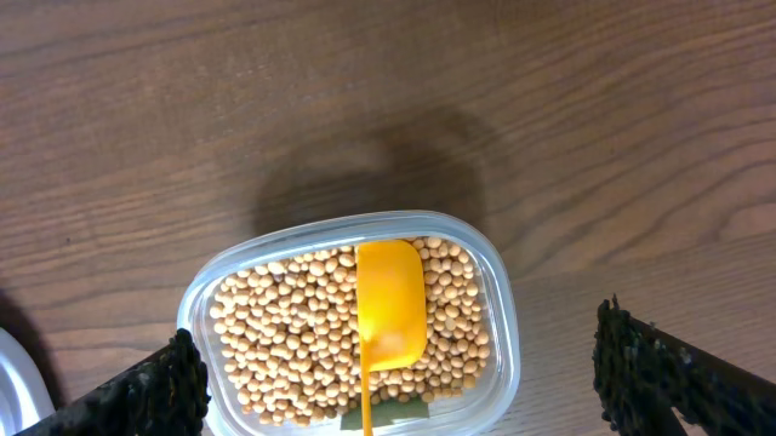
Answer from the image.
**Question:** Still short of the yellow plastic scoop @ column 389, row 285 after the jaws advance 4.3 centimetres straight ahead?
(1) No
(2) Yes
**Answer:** (2)

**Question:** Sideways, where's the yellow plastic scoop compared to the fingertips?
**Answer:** Right: 0.2 centimetres

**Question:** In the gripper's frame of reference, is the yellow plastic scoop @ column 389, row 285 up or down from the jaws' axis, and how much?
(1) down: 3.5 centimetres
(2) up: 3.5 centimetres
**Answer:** (1)

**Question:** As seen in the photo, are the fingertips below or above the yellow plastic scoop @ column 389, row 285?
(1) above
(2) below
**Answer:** (2)

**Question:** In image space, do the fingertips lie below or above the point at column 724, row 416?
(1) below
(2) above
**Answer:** (2)

